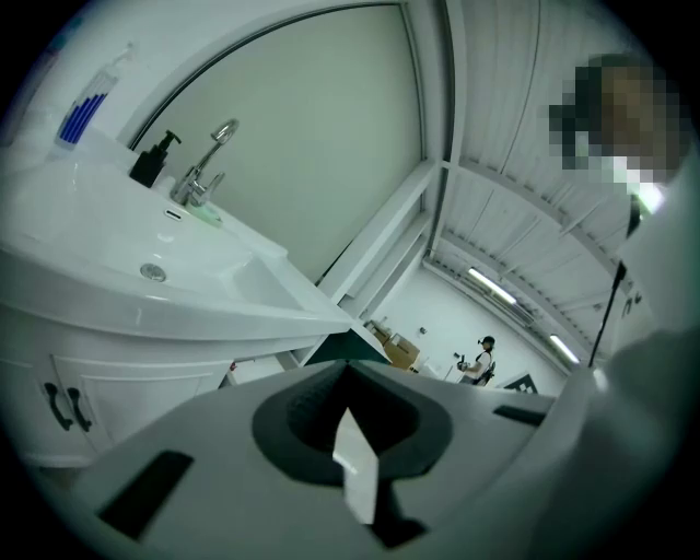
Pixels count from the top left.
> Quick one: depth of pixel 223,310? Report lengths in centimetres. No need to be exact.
15 centimetres
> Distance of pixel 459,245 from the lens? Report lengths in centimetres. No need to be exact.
288 centimetres
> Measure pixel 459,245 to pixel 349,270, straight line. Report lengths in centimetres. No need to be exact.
263 centimetres
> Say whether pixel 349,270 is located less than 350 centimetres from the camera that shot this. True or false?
True
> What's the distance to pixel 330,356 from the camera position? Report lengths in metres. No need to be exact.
1.11 metres
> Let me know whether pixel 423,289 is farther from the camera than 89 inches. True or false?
True
